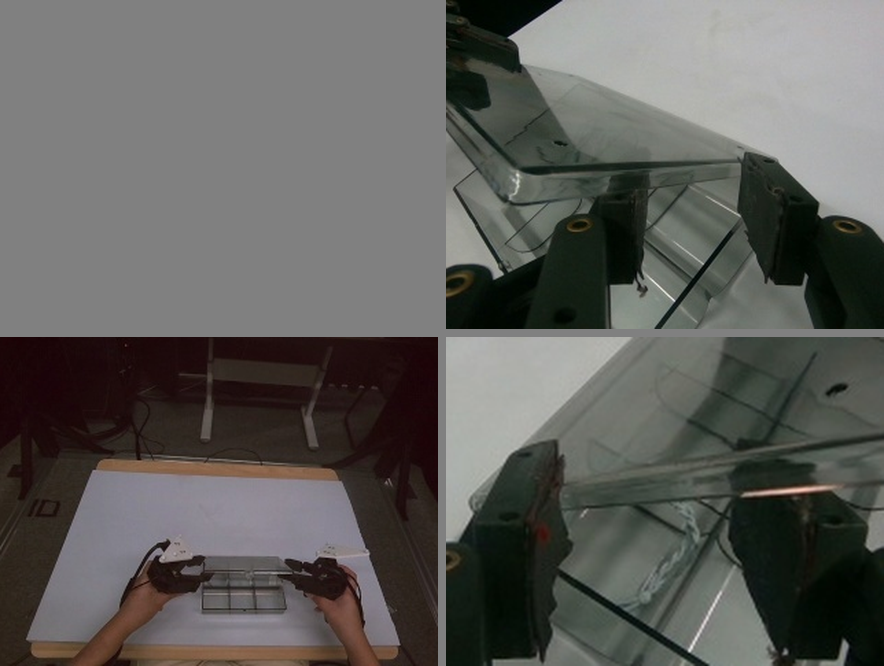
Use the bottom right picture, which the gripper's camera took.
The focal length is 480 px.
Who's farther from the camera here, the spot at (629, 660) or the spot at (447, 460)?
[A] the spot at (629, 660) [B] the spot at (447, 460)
[B] the spot at (447, 460)
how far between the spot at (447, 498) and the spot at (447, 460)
2.0 cm
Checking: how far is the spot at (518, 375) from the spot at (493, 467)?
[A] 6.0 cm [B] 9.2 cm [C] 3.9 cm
[A] 6.0 cm
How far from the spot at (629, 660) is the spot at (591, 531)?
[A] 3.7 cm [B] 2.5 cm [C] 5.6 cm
[C] 5.6 cm
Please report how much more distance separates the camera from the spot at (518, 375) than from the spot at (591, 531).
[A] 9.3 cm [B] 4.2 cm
[B] 4.2 cm
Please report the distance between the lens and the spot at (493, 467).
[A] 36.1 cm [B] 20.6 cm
[B] 20.6 cm
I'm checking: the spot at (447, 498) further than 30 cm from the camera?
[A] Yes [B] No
[B] No
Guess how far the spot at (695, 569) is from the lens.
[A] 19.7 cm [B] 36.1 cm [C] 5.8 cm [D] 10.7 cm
[A] 19.7 cm
